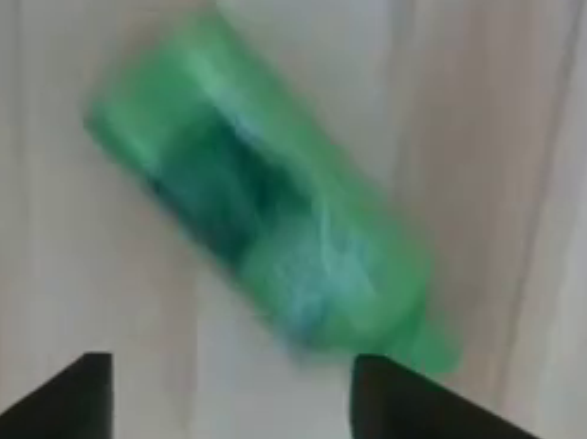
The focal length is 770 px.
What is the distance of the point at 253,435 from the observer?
20.5 cm

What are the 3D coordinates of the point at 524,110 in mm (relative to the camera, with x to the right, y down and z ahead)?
(50, -24, 183)

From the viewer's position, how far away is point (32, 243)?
0.606 feet

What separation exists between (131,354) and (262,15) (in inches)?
3.54

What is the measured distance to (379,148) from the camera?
184 mm

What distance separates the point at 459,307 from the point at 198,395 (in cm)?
6.9

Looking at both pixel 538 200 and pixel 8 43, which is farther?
pixel 538 200

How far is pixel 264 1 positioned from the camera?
172 mm

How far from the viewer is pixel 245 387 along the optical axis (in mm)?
201

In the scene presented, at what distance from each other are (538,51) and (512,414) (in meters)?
0.091

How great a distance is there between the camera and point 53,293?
0.620 ft

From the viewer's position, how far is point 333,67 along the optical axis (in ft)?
0.582

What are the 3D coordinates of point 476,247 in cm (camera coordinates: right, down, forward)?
(4.2, 0.7, 19.3)

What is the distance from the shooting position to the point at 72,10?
16.9cm

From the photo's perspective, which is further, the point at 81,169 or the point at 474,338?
the point at 474,338

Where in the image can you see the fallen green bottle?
(267, 217)

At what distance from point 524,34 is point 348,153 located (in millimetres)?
44
